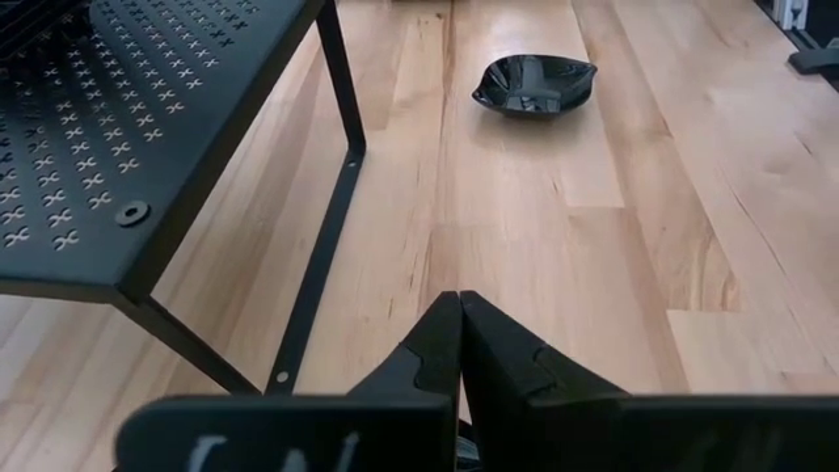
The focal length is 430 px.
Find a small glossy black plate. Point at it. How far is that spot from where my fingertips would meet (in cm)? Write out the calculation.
Where the fingertips would meet: pixel (462, 315), depth ≈ 11.0 cm
Small glossy black plate: pixel (534, 85), depth ≈ 36.1 cm
Forward = object depth − fingertip depth = 36.1 − 11.0 = 25.1 cm
Right of the fingertips ≈ 8.5 cm
Down from the fingertips ≈ -15.1 cm
Straight-line distance = √(forward² + right² + down²) = √(25.1² + 8.5² + (-15.1)²) = 30.5 cm
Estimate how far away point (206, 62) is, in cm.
18.1
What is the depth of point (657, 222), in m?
0.29
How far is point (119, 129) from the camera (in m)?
0.15
